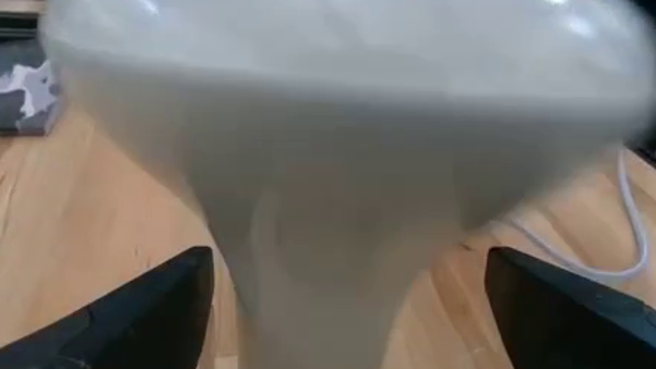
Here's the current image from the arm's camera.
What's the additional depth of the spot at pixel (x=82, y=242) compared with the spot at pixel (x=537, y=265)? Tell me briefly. About 17.0 centimeters further away.
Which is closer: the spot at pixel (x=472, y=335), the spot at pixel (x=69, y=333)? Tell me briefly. The spot at pixel (x=69, y=333) is the nearer one.
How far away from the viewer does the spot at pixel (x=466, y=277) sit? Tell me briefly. The depth is 28.0 centimeters.
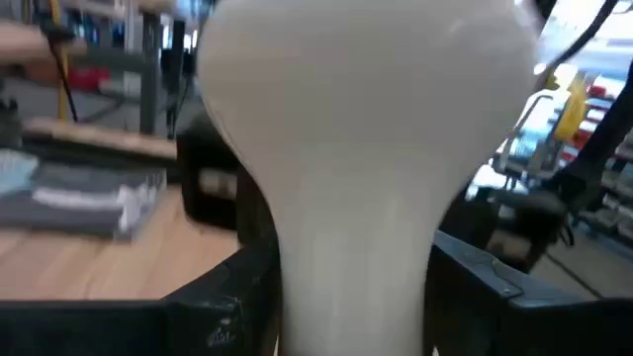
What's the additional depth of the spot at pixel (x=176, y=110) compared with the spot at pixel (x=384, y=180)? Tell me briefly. About 236.7 centimeters further away.
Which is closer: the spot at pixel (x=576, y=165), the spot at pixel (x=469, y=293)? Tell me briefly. The spot at pixel (x=469, y=293) is the nearer one.
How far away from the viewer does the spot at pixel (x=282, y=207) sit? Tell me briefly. The depth is 7.6 centimeters.
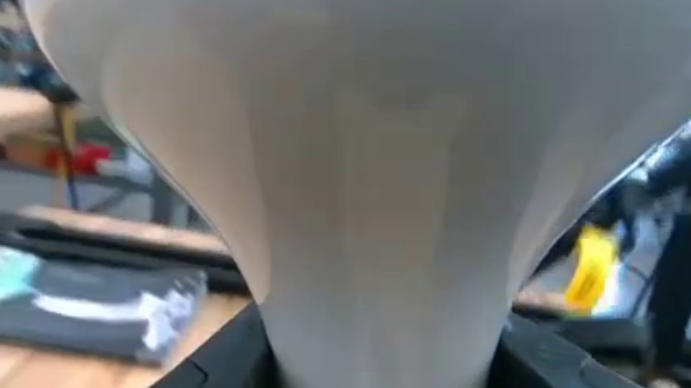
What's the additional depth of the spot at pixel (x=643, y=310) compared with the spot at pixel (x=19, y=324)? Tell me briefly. About 16.5 centimeters further away.
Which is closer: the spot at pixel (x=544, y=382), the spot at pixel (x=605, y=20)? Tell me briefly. The spot at pixel (x=605, y=20) is the nearer one.
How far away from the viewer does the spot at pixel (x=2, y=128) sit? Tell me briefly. The depth is 72.2 centimeters.
